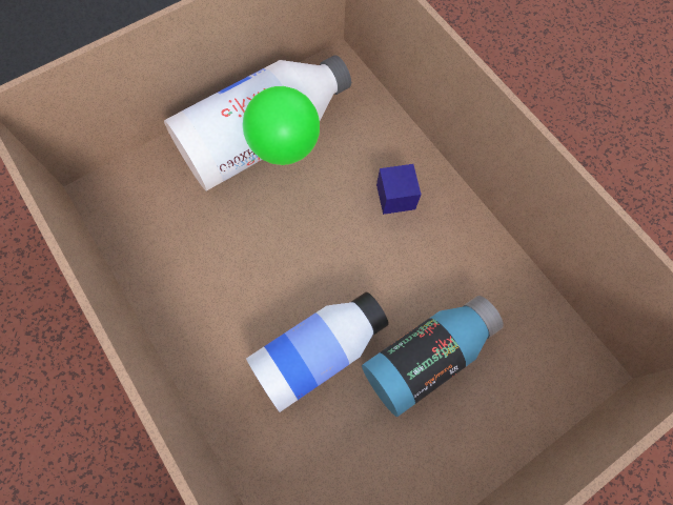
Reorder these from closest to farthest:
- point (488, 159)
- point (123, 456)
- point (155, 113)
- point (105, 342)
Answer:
point (105, 342), point (123, 456), point (488, 159), point (155, 113)

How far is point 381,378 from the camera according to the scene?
36.2 cm

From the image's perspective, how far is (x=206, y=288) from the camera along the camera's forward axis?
42.5cm

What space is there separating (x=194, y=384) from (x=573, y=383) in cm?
28.7

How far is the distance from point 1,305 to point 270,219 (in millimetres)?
221

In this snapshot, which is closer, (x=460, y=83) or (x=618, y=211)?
(x=618, y=211)

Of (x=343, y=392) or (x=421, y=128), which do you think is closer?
(x=343, y=392)

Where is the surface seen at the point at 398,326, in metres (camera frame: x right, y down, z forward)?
(0.048, 0.058, 0.418)

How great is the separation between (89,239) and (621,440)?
0.394 meters

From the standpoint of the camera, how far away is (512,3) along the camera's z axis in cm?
54.2

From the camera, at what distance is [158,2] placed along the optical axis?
1.703 metres

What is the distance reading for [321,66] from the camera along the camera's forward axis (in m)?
0.449

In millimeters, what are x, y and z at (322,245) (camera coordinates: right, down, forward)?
(-12, -6, 441)

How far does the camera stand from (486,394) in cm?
40.1

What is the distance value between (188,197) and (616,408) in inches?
14.27

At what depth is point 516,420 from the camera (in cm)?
39.5

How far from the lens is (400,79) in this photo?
466 millimetres
